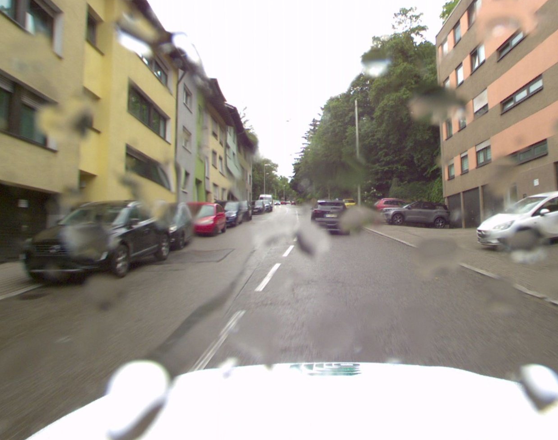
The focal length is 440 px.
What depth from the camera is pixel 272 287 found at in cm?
781

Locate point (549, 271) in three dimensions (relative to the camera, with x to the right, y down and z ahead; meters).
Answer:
(5.56, 1.03, 8.55)

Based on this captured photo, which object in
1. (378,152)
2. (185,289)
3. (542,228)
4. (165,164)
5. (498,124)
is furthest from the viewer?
(378,152)

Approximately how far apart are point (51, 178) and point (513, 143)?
18570 mm

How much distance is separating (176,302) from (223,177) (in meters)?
36.2

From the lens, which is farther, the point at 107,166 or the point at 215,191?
the point at 215,191

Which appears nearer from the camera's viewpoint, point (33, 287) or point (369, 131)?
point (33, 287)

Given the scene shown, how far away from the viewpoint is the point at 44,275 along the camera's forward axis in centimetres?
939

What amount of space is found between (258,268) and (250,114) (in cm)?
7214

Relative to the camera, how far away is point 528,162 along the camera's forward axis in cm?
1803

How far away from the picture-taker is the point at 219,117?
39.9 metres

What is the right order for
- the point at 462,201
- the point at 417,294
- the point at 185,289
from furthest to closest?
the point at 462,201, the point at 185,289, the point at 417,294

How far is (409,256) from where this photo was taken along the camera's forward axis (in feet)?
38.1

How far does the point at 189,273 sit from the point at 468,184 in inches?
787

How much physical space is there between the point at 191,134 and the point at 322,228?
1400cm

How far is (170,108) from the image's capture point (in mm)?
24307

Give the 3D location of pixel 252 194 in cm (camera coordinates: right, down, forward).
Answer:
(-427, -463, 7701)

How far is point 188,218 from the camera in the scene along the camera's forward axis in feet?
52.2

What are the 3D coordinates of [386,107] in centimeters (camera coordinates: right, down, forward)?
(891, -918, 3478)

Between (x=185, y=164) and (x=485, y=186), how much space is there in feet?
58.0

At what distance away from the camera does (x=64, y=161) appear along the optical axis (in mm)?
13640

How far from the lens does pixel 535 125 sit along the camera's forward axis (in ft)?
57.0

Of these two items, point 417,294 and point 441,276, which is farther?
point 441,276
